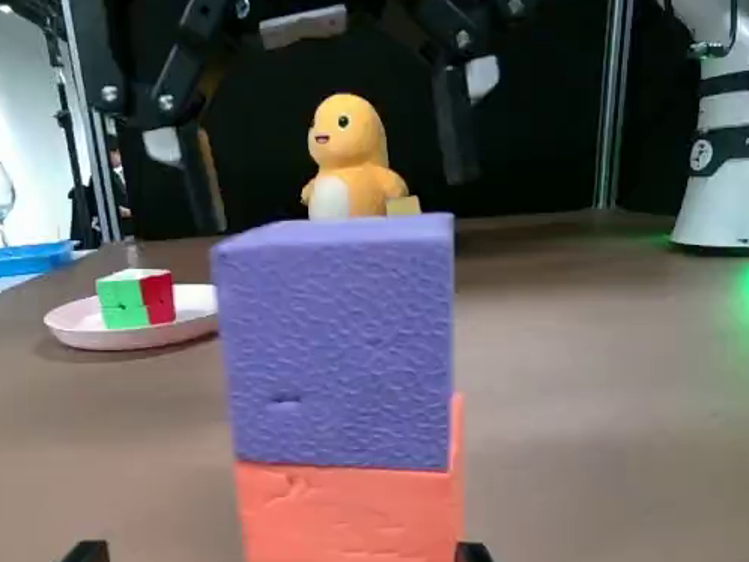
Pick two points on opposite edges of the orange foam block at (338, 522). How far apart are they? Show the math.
Real size ≈ 6.4 cm
Endpoints: (240, 521), (460, 524)
Apparent size = √((460 − 240)² + (524 − 521)²) = 220 px
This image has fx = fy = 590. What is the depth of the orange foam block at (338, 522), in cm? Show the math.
Depth = focal length × real size ÷ apparent size = 590 × 6.4 ÷ 220 = 17.2 cm
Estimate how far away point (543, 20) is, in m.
1.233
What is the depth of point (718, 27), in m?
0.670
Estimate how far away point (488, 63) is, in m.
0.325
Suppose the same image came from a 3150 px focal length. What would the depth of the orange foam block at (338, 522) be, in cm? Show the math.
Depth = focal length × real size ÷ apparent size = 3150 × 6.4 ÷ 220 = 91.6 cm
